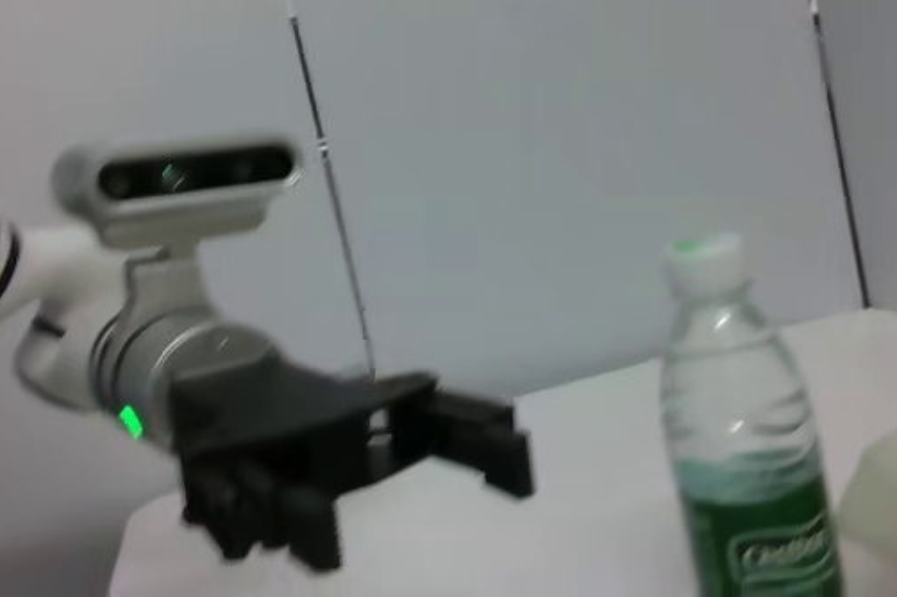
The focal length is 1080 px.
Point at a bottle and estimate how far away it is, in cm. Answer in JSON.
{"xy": [740, 437], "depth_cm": 41.6}
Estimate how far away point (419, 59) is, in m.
0.817
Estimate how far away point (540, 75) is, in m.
0.835
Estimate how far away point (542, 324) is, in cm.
86.0
